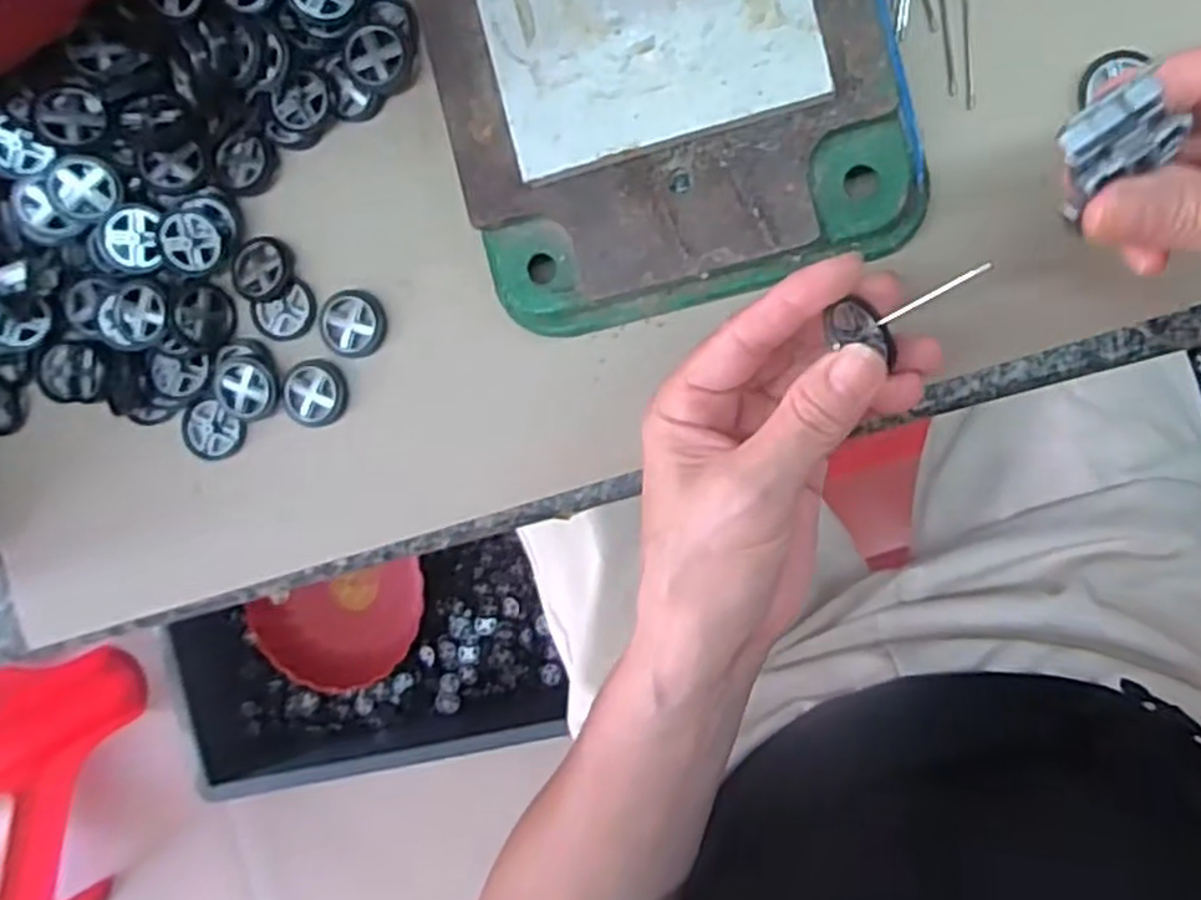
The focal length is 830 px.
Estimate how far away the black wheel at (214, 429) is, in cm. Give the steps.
Opposite edges: (181, 430), (248, 430)
Real span ≈ 2.9 cm
Apparent span = 248 − 181 = 67 px
Distance from the camera = focal length × real span ÷ apparent span = 830 × 2.9 ÷ 67 = 35.9 cm
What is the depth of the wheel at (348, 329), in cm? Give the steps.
Opposite edges: (318, 324), (388, 324)
Real span ≈ 2.9 cm
Apparent span = 388 − 318 = 70 px
Distance from the camera = focal length × real span ÷ apparent span = 830 × 2.9 ÷ 70 = 34.4 cm
